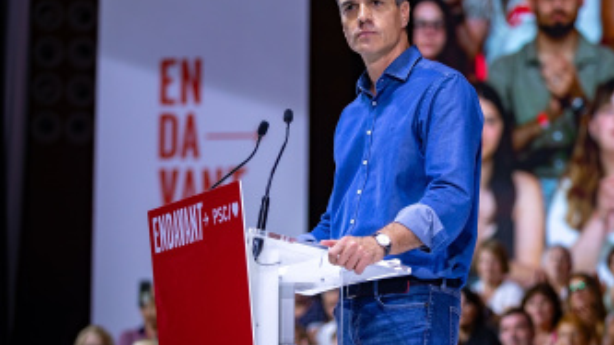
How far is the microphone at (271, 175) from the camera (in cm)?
406.0
